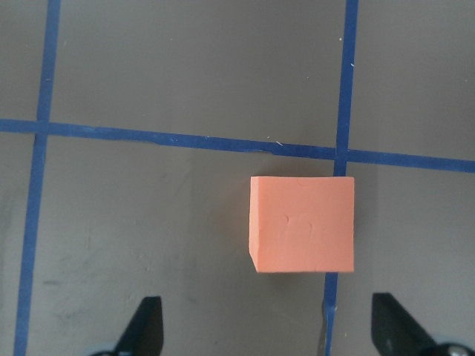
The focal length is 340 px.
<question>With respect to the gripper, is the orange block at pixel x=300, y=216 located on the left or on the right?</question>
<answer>right</answer>
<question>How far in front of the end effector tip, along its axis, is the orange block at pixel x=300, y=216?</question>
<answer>5.3cm</answer>
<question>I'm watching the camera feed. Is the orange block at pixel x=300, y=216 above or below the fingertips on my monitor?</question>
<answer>above</answer>
